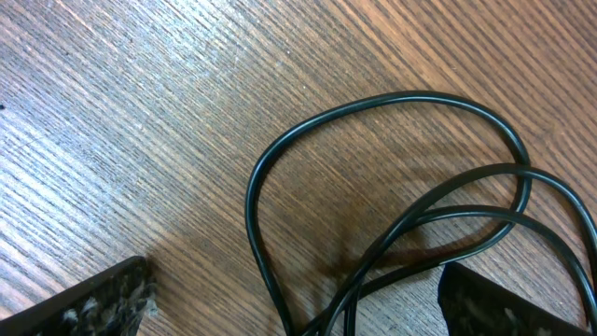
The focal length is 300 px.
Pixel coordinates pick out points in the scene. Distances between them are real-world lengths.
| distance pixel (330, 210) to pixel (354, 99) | 3.7 cm |
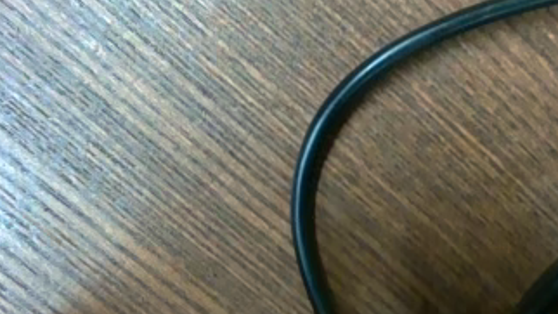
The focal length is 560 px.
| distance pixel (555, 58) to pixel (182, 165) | 6.4 cm |
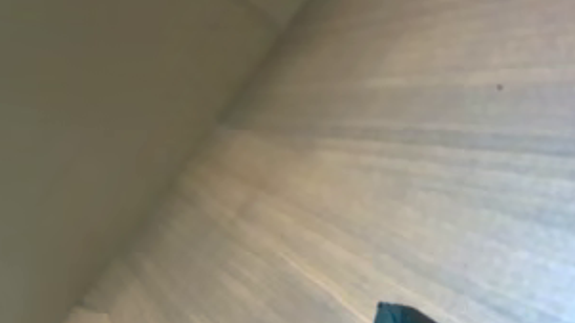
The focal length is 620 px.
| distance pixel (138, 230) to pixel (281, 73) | 28.5 cm |
